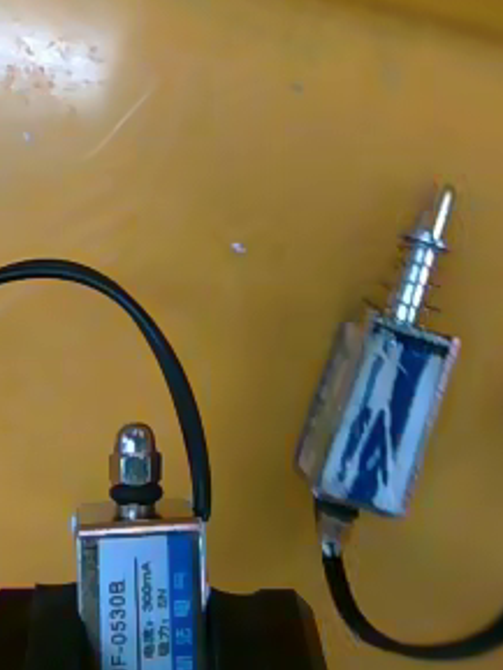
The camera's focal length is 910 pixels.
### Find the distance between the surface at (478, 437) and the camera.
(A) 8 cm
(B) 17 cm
B

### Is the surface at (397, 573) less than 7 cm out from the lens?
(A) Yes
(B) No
B

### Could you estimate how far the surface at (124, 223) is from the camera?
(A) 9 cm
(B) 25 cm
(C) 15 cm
C

